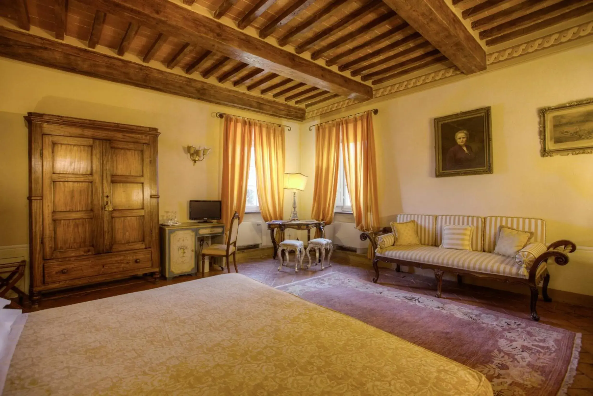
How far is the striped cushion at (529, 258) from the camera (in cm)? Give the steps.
Opposite edges: (545, 245), (524, 271)
Physical size ≈ 32.1 cm
Apparent size = √((545 - 524)² + (271 - 245)²) = 33 px
Focal length ≈ 300 px
Distance = focal length · physical size / apparent size = 300 · 32.1 / 33 = 291.8 cm
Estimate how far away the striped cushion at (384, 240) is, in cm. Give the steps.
Opposite edges: (376, 243), (394, 239)
Physical size ≈ 25.0 cm
Apparent size = √((394 - 376)² + (243 - 239)²) = 18 px
Distance = focal length · physical size / apparent size = 300 · 25.0 / 18 = 416.7 cm
